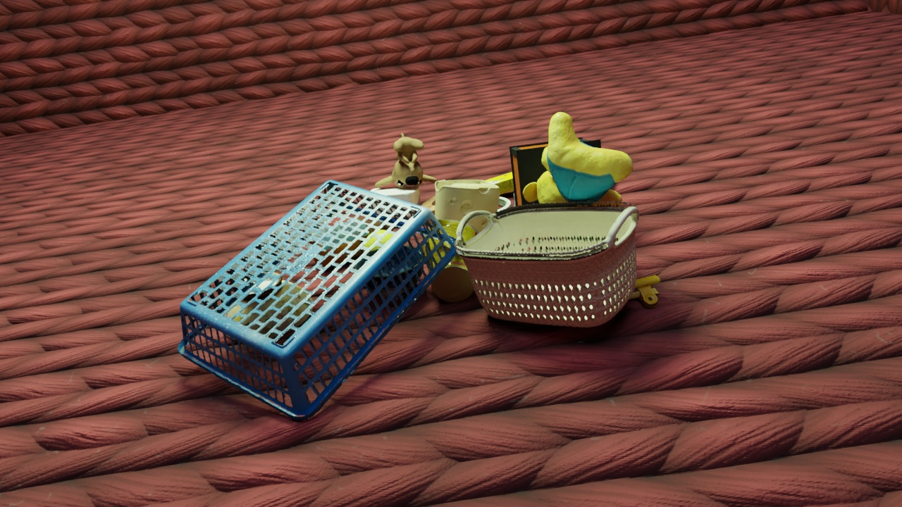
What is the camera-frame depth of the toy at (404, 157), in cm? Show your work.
Edge pixels: (378, 181), (436, 180)
True span across the view ≈ 12.2 cm
Span in the image = √((436 - 378)² + (181 - 180)²) = 58 px
Focal length ≈ 650 px
Distance = focal length · true span / span in the image = 650 · 12.2 / 58 = 136.7 cm
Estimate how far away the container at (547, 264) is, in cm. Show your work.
Edge pixels: (456, 253), (636, 253)
True span across the view ≈ 25.1 cm
Span in the image = 636 - 456 = 180 px
Distance = focal length · true span / span in the image = 650 · 25.1 / 180 = 90.6 cm
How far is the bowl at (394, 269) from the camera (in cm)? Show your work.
Edge pixels: (370, 292), (414, 248)
True span across the view ≈ 10.1 cm
Span in the image = √((414 - 370)² + (292 - 248)²) = 62 px
Distance = focal length · true span / span in the image = 650 · 10.1 / 62 = 105.9 cm
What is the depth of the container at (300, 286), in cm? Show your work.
Edge pixels: (394, 198), (231, 384)
True span across the view ≈ 34.9 cm
Span in the image = √((394 - 231)² + (384 - 198)²) = 247 px
Distance = focal length · true span / span in the image = 650 · 34.9 / 247 = 91.8 cm
